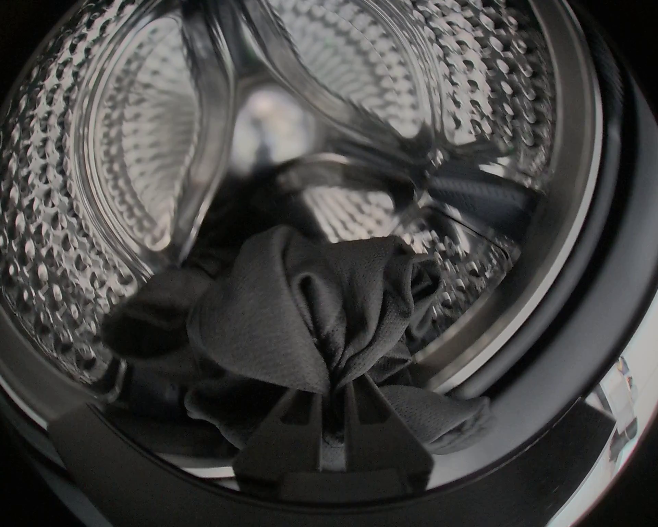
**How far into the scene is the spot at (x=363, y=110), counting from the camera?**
~6.7 inches

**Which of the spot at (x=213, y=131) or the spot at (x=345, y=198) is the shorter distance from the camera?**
the spot at (x=213, y=131)

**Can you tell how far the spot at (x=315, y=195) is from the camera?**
~8.2 inches

